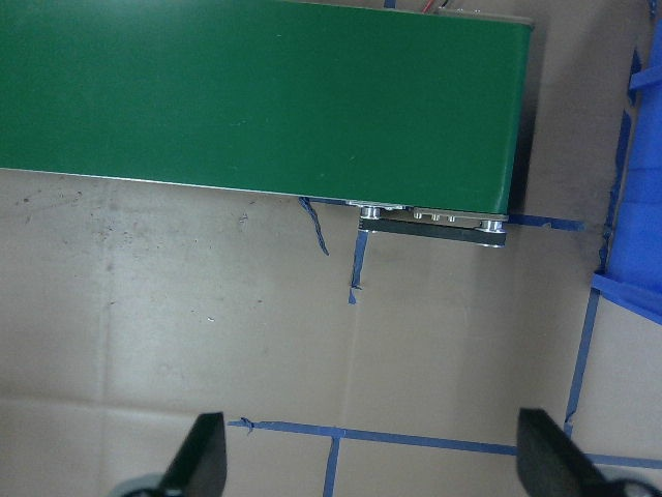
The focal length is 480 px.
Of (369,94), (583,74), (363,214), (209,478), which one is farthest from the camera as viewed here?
(583,74)

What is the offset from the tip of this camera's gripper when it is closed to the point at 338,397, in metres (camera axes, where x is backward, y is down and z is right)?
(-0.336, 0.095, -0.006)

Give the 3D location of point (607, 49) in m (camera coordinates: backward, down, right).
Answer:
(-0.449, -0.187, 0.257)

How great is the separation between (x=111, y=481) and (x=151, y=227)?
10.94 inches

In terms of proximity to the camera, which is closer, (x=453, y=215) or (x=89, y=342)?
(x=453, y=215)

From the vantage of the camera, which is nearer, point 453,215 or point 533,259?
point 453,215

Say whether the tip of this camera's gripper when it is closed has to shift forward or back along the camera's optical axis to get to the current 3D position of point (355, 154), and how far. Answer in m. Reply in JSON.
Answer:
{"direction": "forward", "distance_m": 0.233}

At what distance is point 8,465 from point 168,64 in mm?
451

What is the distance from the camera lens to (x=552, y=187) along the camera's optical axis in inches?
18.36

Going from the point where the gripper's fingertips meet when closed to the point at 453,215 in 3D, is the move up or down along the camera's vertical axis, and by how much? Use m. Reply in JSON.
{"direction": "up", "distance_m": 0.085}

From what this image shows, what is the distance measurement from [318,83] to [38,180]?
293 mm

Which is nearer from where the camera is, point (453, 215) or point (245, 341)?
point (453, 215)

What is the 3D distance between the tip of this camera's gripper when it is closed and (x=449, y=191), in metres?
0.27

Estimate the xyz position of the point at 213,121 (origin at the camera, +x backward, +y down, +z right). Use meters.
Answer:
(-0.391, -0.103, -0.097)

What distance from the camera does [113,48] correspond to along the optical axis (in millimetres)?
385

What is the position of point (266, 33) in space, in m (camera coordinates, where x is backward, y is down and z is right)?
(-0.382, -0.171, -0.053)

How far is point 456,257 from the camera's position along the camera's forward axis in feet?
1.56

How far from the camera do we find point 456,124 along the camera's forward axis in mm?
390

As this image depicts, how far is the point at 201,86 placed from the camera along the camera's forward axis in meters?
0.39

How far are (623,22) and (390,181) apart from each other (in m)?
0.28

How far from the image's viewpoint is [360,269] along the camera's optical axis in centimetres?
47.8

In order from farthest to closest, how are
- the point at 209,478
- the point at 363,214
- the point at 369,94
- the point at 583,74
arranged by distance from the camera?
1. the point at 583,74
2. the point at 363,214
3. the point at 369,94
4. the point at 209,478

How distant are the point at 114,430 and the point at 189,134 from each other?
32.4 centimetres

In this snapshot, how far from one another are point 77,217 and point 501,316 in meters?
0.43

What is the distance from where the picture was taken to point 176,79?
1.270ft

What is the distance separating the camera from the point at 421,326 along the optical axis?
1.594 feet

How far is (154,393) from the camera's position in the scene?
1.629 ft
